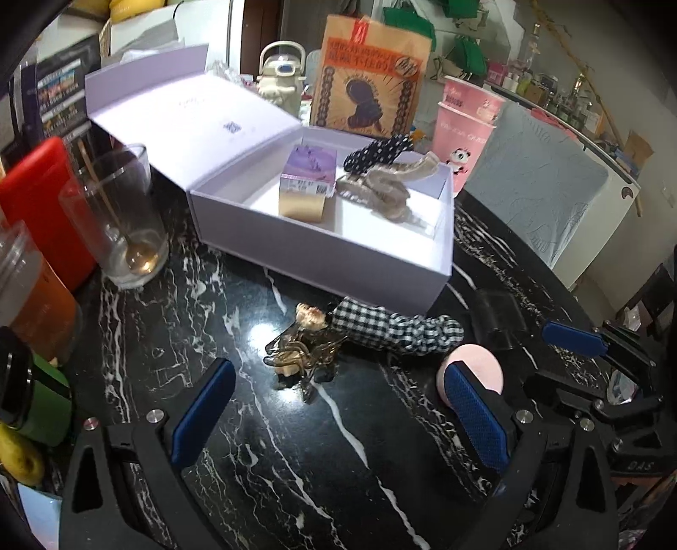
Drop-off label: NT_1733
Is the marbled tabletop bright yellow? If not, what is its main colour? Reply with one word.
Black

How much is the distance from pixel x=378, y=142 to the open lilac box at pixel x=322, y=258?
Around 15.1 centimetres, point to point.

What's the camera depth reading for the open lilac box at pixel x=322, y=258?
Depth: 18.9 centimetres.

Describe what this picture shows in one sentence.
A gripper with blue pads reaches over a cluttered marbled table where hair accessories lie in and in front of an open pale box.

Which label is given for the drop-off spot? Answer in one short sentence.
The drop-off label is NT_1733.

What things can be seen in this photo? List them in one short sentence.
There is an open box, hair accessories, a glass with a spoon, pink paper cups, a brown paper bag, a round pink object and black gripper jaws with blue pads.

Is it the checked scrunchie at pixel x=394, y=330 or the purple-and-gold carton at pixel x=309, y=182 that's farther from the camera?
The purple-and-gold carton is farther.

